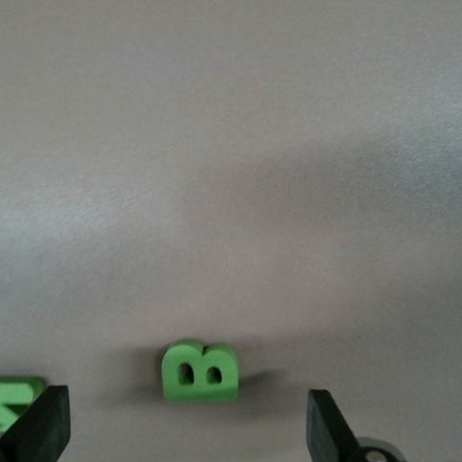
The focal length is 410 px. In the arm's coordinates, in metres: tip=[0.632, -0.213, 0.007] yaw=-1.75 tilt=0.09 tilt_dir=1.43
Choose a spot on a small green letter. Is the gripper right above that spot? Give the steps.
Small green letter: pixel (198, 371)
Where the gripper would land: (191, 402)
Error right in the picture ≈ 0.003 m
Error up in the picture ≈ 0.015 m
Picture right, in the arm's axes = (cos(yaw), sin(yaw)) = (cos(-1.75), sin(-1.75)) = (-0.178, -0.984)
Picture up, in the arm's axes = (-sin(yaw), cos(yaw)) = (0.984, -0.178)
Move = error right * picture right + error up * picture up = 0.003 * (-0.178, -0.984) + 0.015 * (0.984, -0.178) = (0.014, -0.006) m
New position = tip + move = (0.632, -0.213) + (0.014, -0.006) = (0.646, -0.219) m
Length of the move = sqrt(0.014^2 + (-0.006)^2) = 0.015 m
Lined up (within 0.02 m)? 0.015 < 0.02, so yes
